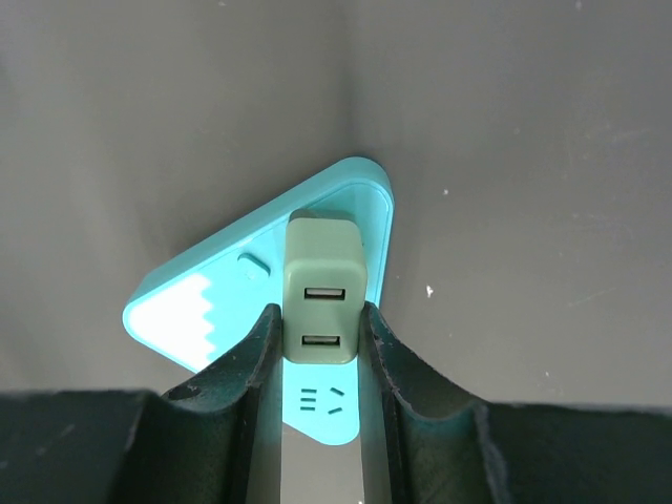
depth to the pale green USB plug: 12.3 centimeters
physical length of the pale green USB plug: 4.9 centimeters
the pale green USB plug physical width: 2.5 centimeters
